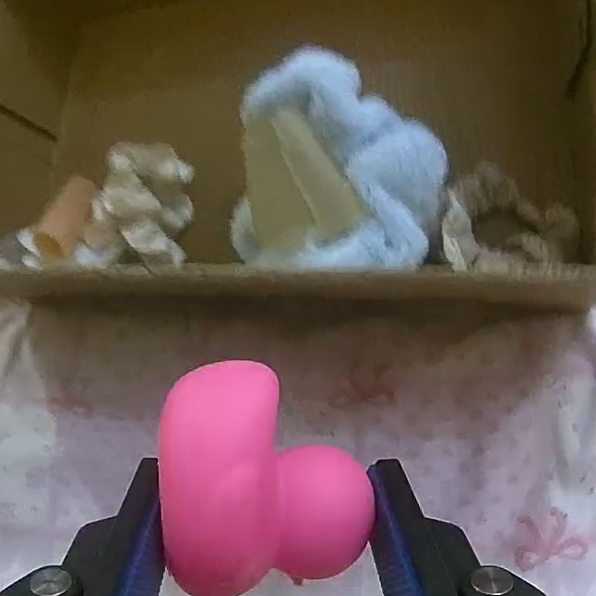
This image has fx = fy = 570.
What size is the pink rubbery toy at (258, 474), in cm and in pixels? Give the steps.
Real size ≈ 4.0 cm
Edge pixels: (235, 361), (278, 569)
Size in the image = sqrt((278 - 235)^2 + (569 - 361)^2) = 212 px
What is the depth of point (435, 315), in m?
0.21
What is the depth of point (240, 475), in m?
0.09
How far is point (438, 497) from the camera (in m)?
0.18
